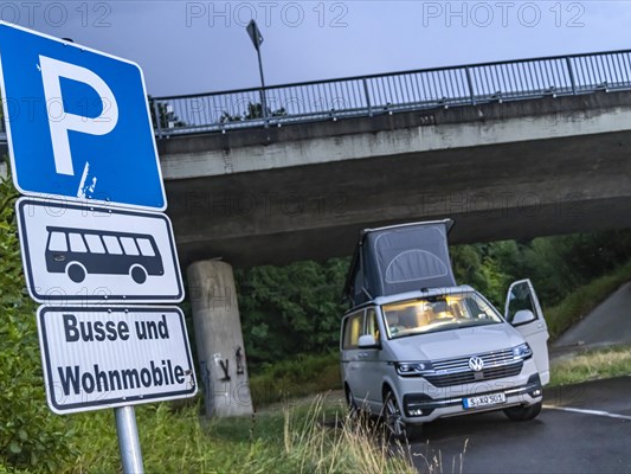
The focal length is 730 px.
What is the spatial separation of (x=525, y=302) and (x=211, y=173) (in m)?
8.12

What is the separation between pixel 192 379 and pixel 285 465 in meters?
3.52

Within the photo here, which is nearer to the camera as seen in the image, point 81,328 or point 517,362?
point 81,328

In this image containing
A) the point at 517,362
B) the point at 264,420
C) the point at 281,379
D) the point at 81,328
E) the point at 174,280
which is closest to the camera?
the point at 81,328

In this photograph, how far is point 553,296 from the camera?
42.6m

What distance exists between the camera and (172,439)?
658 cm

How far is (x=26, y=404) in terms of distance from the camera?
4600 mm

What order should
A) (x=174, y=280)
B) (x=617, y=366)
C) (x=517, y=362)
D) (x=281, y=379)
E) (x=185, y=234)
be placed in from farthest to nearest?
(x=281, y=379)
(x=185, y=234)
(x=617, y=366)
(x=517, y=362)
(x=174, y=280)

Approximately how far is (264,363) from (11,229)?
2938 centimetres

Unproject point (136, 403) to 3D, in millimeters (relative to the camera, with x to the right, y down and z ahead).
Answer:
(-585, 544, 2386)

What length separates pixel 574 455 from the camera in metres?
7.52

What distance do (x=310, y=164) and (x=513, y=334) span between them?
27.4ft

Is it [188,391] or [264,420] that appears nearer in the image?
[188,391]

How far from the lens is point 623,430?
839 cm

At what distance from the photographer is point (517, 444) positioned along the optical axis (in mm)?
8569

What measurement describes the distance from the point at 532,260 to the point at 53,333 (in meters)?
45.6

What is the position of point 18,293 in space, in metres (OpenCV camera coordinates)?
(-1.87, 0.35, 4.59)

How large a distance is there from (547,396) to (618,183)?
9.39 m

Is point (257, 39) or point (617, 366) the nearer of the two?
point (617, 366)

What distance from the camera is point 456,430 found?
1049 centimetres

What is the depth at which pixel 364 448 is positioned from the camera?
5836 millimetres

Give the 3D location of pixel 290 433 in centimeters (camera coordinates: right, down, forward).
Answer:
(-26, 206, 770)

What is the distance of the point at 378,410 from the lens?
35.1ft
